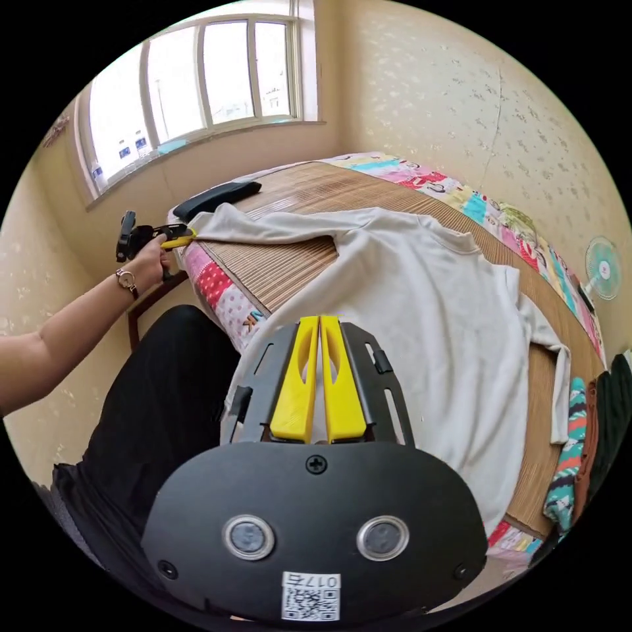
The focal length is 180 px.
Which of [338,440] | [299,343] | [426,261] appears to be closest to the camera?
[338,440]

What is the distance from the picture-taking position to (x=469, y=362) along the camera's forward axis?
199mm

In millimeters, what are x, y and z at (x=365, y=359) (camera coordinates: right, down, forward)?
(24, 17, 86)

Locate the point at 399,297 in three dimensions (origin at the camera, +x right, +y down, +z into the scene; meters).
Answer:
(0.124, -0.040, 0.257)

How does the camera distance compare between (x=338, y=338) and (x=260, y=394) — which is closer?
(x=260, y=394)

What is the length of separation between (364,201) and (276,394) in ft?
1.84

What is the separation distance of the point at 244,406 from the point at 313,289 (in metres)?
0.19

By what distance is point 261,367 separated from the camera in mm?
82

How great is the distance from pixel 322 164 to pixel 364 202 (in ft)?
1.74

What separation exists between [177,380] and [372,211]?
1.688 ft

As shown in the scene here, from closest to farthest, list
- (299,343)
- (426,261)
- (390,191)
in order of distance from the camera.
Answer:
1. (299,343)
2. (426,261)
3. (390,191)

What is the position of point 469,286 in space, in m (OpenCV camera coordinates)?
(0.290, -0.070, 0.273)

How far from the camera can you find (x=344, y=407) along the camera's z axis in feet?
0.22

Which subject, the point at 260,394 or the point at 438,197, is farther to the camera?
the point at 438,197

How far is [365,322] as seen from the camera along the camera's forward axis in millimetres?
235

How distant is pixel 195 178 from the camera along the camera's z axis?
72.3 centimetres

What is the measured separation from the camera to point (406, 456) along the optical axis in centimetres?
4.4

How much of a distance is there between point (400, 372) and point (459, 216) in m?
0.64

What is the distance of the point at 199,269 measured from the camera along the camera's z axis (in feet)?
1.05

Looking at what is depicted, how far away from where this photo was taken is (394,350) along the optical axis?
213 millimetres

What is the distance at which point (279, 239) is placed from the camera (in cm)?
32.9

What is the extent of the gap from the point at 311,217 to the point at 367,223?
4.96 inches

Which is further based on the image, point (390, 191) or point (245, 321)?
point (390, 191)
